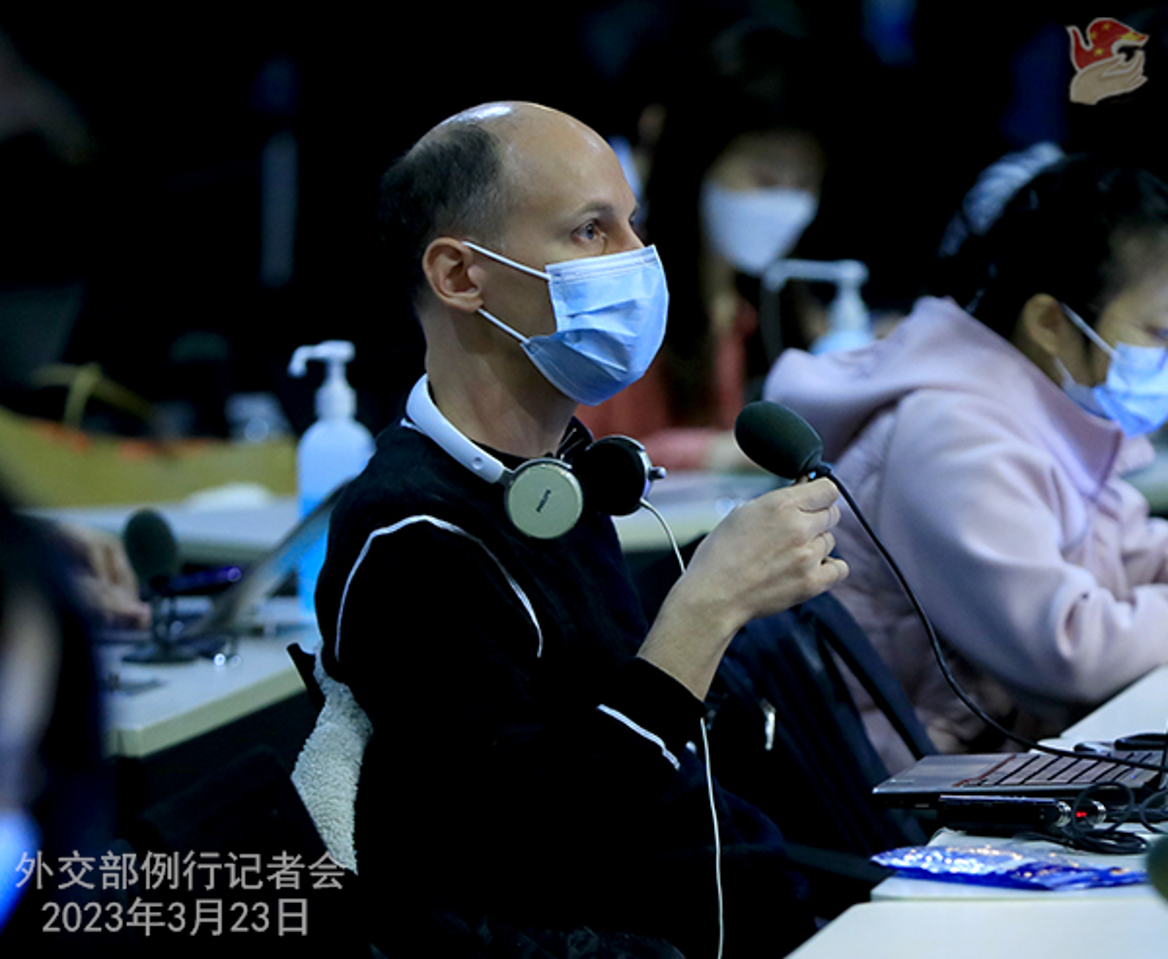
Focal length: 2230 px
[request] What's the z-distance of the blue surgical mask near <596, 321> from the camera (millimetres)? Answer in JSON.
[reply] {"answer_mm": 1581}
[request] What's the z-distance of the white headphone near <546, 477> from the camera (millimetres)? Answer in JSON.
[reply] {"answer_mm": 1487}
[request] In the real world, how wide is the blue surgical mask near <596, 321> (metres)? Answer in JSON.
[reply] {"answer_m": 0.157}
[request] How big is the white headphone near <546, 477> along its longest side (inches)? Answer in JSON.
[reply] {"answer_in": 6.8}
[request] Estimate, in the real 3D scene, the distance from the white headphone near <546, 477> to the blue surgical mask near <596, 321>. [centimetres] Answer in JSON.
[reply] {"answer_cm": 14.9}
